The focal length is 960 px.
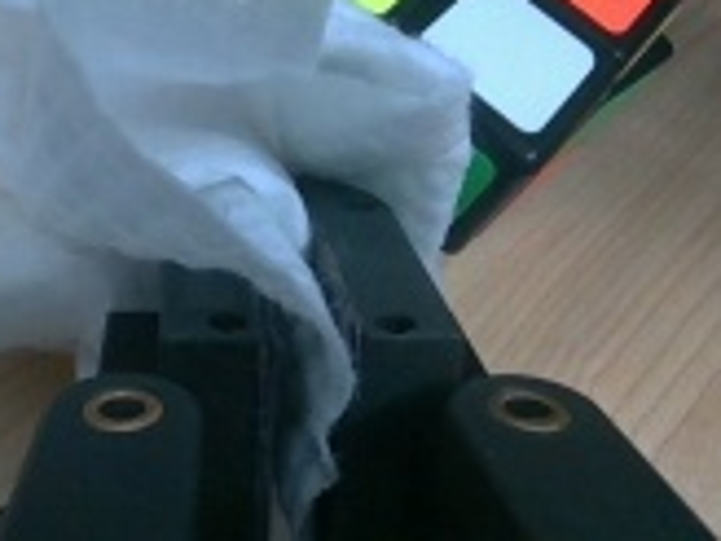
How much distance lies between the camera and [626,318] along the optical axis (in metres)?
0.16

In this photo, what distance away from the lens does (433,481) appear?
0.251 feet

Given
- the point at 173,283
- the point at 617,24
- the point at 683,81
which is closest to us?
the point at 173,283

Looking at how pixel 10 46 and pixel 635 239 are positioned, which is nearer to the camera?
pixel 10 46

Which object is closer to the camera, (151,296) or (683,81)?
(151,296)

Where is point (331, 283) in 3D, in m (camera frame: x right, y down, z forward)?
(-0.003, 0.001, 0.082)

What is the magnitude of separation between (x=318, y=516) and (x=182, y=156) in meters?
0.03

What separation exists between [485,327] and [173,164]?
8.2cm

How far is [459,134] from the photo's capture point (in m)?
0.09

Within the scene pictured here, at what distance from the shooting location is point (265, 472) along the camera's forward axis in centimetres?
8.1

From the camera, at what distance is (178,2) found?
0.242ft

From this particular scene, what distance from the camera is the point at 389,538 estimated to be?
79mm

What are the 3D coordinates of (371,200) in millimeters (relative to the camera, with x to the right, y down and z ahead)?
(1, -7, 91)

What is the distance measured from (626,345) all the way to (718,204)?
3.6 cm

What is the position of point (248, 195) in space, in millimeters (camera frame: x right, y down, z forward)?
(-10, -6, 80)

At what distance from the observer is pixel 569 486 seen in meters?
0.07

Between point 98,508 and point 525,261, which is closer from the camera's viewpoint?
point 98,508

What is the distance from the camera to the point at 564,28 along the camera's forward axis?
107mm

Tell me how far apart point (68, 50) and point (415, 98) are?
30 millimetres

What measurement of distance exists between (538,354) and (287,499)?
0.247 feet

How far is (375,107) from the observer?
8.4 cm

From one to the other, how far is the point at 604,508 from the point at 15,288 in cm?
5.4

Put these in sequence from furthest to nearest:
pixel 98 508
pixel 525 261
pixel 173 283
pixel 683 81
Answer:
pixel 683 81 → pixel 525 261 → pixel 173 283 → pixel 98 508
